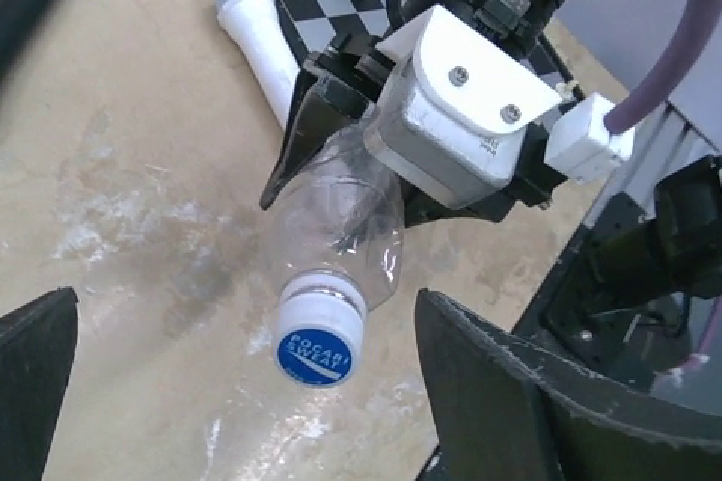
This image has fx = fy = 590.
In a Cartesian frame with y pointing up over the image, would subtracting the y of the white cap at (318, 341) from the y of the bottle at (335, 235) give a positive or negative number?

positive

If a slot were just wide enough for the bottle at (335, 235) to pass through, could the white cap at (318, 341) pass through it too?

yes

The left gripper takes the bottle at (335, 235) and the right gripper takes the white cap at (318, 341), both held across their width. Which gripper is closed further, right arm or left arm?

right arm

